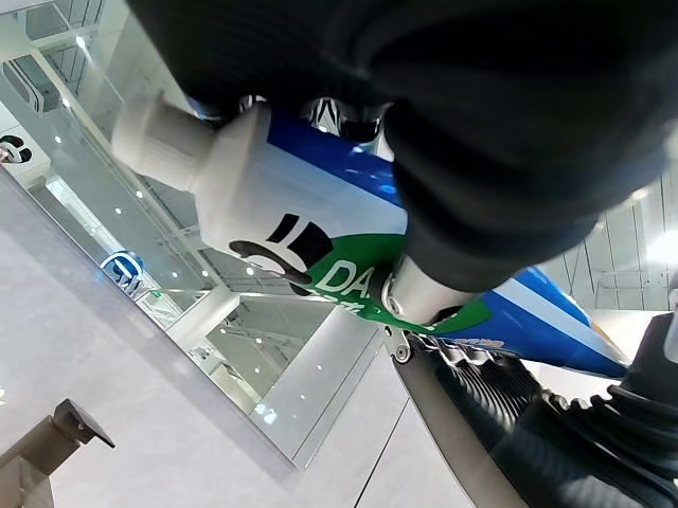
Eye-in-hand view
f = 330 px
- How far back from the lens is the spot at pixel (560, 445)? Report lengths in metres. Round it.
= 0.15
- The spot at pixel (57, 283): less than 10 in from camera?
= Nope.
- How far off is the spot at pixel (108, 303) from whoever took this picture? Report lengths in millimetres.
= 441
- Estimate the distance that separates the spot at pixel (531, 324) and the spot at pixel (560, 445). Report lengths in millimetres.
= 58
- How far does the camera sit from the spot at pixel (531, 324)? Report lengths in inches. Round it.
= 6
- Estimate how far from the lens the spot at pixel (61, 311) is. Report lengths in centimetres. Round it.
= 41
